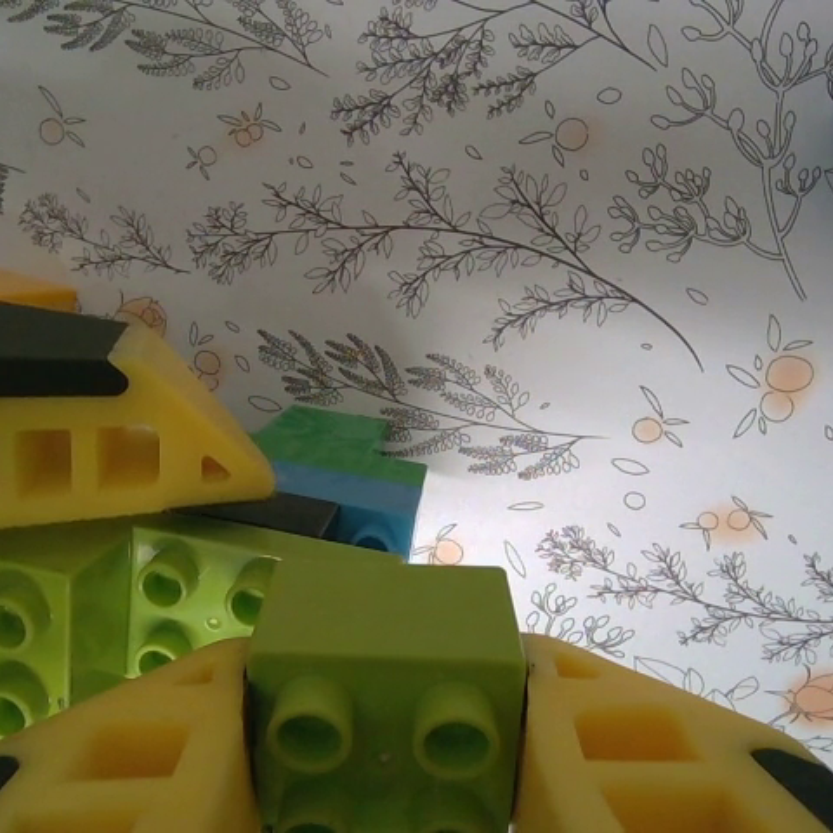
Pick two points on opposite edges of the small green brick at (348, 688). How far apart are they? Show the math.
Real span: about 3.2 cm
Endpoints: (249, 688), (523, 688)
Apparent span = 523 - 249 = 274 px
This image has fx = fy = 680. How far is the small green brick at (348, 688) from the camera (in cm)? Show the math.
Distance from the camera = focal length * real span / apparent span = 680 * 3.2 / 274 = 7.9 cm
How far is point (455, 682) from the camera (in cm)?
7.7
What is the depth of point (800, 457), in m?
0.201
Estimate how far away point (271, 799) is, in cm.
8.2
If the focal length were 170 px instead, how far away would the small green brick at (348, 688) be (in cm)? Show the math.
Distance from the camera = focal length * real span / apparent span = 170 * 3.2 / 274 = 2.0 cm
